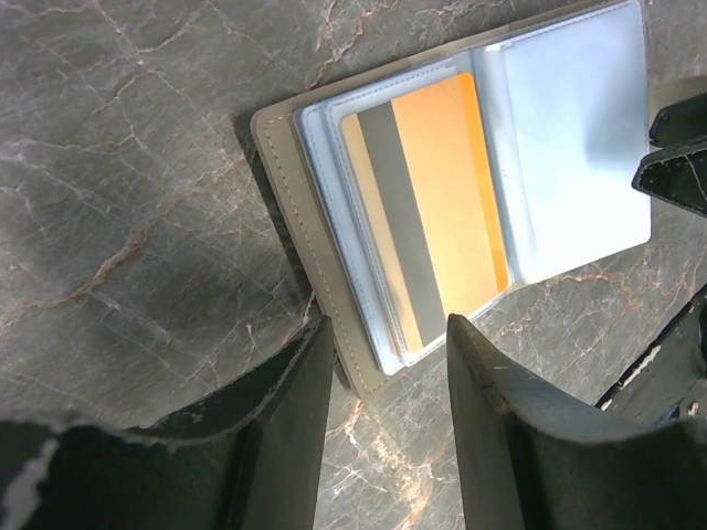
Gripper aimed at the gold VIP credit card near 417,151, within 5 centimetres?
Answer:
yes
Would the gripper have to move left or right to meet the card holder near 473,155?
Answer:
right
From where this photo was taken, how far away is the card holder near 473,155 (centimetres)? No need to be exact. Write numbers in words.
Answer:
seventeen centimetres
Depth of the gold VIP credit card near 417,151 from the viewer (centimetres)? No need to be exact. Write numbers in words.
Answer:
fifteen centimetres
